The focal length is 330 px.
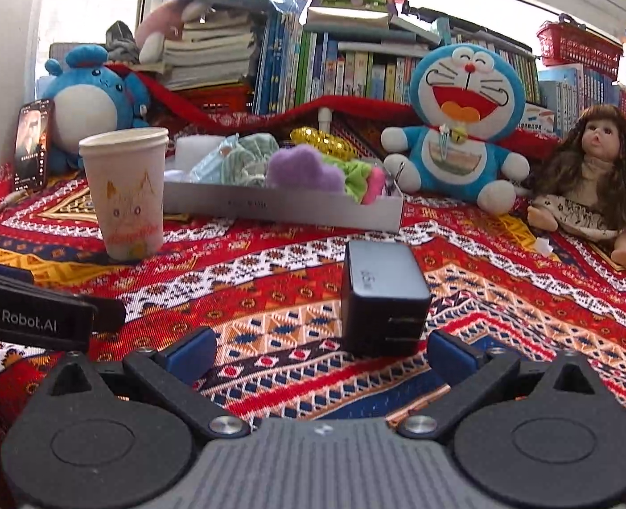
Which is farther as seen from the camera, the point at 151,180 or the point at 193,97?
the point at 193,97

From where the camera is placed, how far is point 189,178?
1.167ft

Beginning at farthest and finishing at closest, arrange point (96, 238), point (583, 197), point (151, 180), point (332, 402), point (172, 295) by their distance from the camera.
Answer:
point (583, 197) → point (96, 238) → point (151, 180) → point (172, 295) → point (332, 402)

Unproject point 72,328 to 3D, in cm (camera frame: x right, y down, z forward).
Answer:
(-10.5, 3.2, 11.4)

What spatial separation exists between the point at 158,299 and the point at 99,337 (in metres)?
0.05

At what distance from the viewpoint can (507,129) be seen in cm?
38.6

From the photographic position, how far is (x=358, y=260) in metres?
0.19

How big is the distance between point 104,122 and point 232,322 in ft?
1.73

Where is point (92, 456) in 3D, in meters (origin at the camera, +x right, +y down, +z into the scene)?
(-0.039, 0.035, 0.040)

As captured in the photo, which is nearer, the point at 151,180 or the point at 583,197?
the point at 151,180

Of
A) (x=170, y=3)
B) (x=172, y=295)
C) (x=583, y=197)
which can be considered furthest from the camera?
(x=170, y=3)

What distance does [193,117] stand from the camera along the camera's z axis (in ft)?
1.77

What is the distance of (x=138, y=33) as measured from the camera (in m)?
0.53

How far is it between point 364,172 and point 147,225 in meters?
0.22

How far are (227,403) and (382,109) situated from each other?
522 millimetres

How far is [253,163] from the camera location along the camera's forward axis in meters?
0.34

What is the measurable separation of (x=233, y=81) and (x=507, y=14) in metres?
0.70

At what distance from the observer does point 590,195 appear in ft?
1.15

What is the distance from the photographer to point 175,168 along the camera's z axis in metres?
0.42

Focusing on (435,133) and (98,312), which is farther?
(435,133)

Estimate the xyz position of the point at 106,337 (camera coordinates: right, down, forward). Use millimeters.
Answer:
(-118, 47, 159)

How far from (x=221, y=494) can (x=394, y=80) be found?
0.67 meters

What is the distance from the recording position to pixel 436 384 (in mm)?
149
